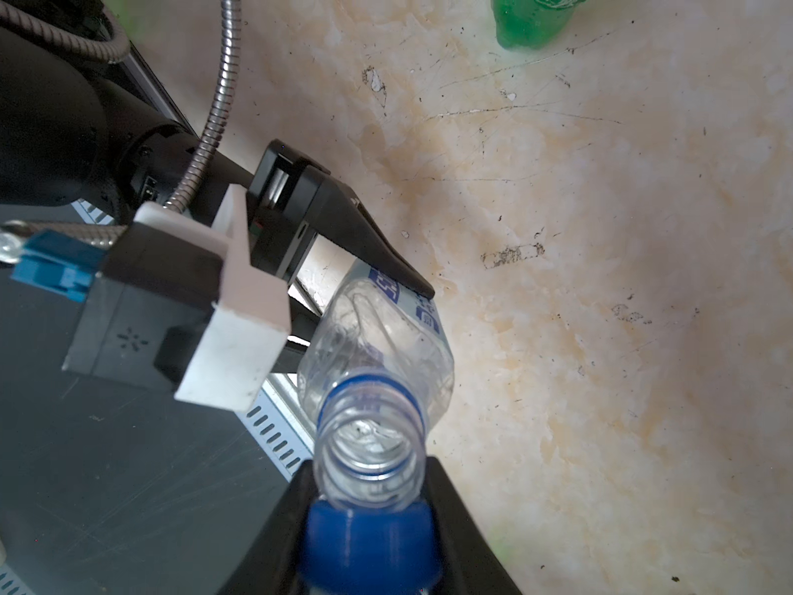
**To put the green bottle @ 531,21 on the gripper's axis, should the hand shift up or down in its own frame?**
up

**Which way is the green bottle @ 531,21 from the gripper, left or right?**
right

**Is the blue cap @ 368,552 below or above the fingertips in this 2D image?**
below

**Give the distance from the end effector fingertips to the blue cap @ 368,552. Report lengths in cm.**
3.0

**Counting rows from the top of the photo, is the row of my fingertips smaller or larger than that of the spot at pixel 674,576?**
smaller

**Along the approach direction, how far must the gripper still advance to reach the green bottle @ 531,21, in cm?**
23.7

